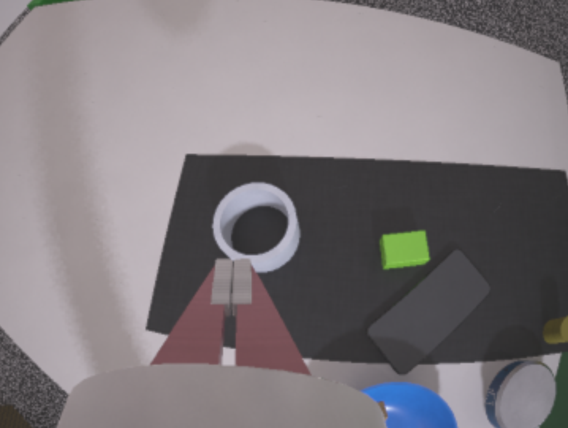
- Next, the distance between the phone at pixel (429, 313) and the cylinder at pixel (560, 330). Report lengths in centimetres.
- 16.7cm
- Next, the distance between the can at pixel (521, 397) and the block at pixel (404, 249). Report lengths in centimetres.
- 22.1cm
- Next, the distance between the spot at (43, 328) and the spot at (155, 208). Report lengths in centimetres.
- 25.5cm
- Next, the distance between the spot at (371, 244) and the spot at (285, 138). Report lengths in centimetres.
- 18.3cm
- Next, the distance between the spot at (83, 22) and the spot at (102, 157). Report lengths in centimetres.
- 49.6cm
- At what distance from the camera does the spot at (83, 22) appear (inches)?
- 26.5in
